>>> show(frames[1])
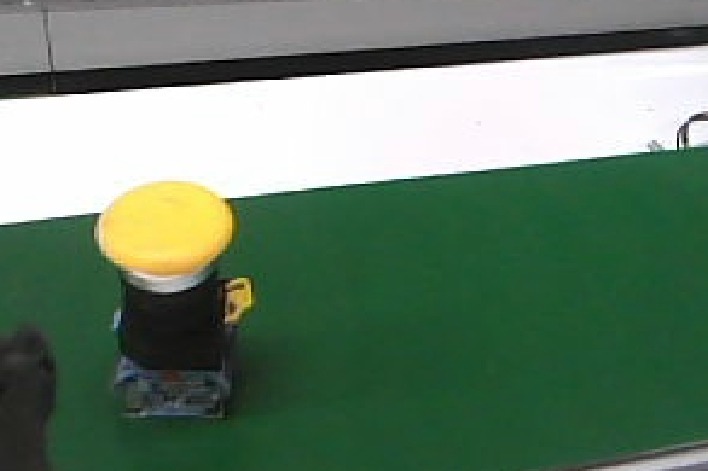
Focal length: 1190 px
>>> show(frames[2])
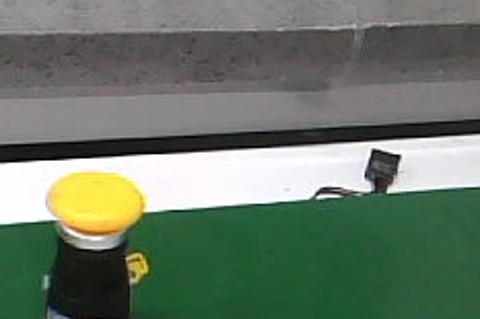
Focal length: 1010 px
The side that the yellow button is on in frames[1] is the left.
